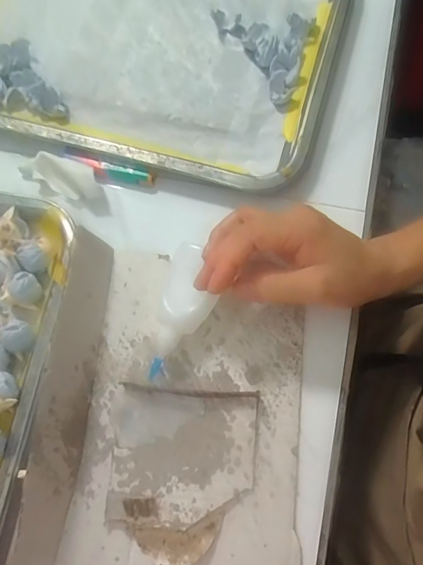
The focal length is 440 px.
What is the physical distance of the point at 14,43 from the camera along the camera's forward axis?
0.43 m

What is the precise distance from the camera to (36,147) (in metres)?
0.39

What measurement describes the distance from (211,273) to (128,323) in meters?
0.09

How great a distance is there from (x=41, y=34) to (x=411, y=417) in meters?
0.47

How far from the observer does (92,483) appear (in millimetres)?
305

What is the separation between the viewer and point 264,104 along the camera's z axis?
401 millimetres

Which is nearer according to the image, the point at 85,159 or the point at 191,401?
the point at 191,401

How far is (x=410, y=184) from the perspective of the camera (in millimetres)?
814

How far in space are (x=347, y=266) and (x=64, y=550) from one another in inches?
10.61

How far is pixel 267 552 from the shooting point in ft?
0.92

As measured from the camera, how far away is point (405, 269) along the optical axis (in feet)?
1.00

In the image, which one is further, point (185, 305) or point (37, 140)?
point (37, 140)

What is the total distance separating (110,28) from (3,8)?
0.339 ft

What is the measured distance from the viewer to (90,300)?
335 mm

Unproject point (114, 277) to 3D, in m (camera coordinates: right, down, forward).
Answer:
(-0.075, -0.002, 0.355)

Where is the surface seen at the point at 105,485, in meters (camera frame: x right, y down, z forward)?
(-0.075, 0.144, 0.303)

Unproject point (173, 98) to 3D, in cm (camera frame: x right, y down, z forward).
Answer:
(-3.3, -16.0, 41.2)

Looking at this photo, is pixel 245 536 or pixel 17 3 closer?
pixel 245 536

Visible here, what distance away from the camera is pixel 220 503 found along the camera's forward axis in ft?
0.96

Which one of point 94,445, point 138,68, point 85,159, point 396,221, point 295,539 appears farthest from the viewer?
point 396,221

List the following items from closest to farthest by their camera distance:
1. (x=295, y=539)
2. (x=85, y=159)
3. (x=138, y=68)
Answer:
(x=295, y=539), (x=85, y=159), (x=138, y=68)

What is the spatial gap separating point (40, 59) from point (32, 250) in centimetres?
19.5

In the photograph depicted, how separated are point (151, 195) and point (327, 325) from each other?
0.18m
